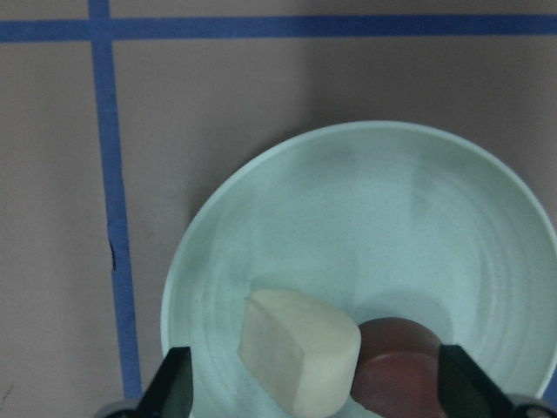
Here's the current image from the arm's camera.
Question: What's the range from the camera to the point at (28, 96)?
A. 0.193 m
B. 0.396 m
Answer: A

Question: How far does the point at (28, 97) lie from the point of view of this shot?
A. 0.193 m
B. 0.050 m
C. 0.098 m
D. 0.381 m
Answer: A

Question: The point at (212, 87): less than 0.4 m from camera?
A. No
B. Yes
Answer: B

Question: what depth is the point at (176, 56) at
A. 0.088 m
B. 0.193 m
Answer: B

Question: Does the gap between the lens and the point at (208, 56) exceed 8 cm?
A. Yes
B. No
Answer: A

